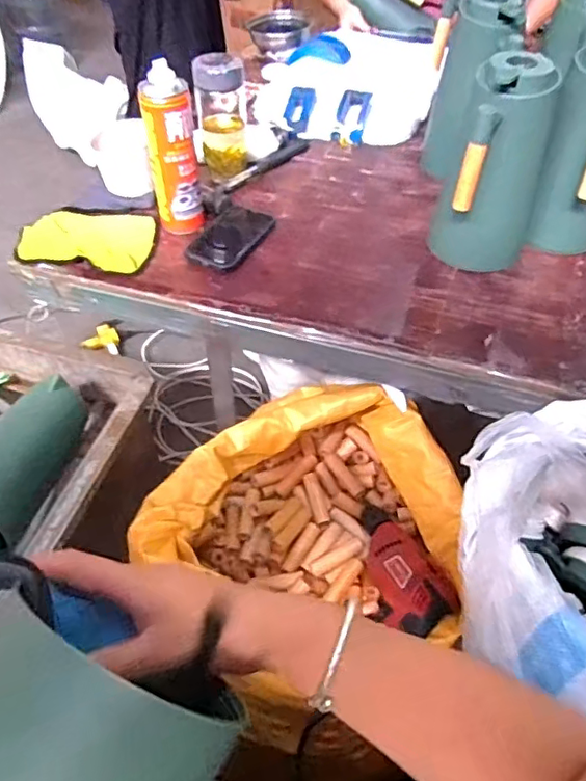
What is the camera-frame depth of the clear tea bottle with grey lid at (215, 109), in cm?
94.7
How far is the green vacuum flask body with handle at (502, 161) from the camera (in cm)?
76.3
